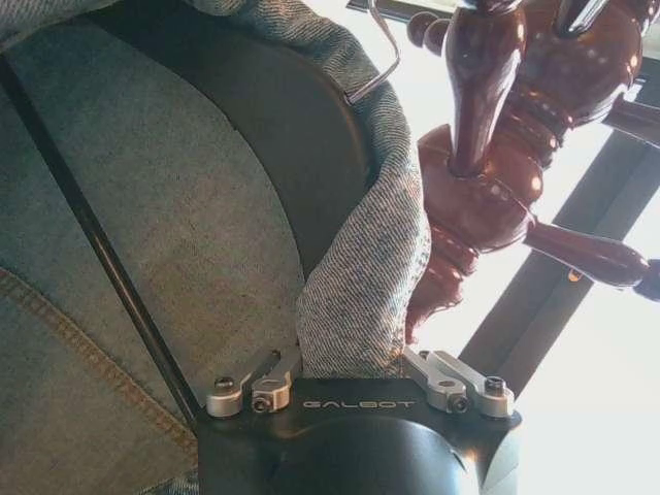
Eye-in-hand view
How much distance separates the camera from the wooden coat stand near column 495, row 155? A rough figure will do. 24 centimeters
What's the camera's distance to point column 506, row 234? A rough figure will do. 24 centimeters
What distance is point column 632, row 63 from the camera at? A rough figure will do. 23 centimeters
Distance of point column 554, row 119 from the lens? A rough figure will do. 24 centimeters
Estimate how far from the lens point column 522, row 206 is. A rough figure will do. 23 centimeters
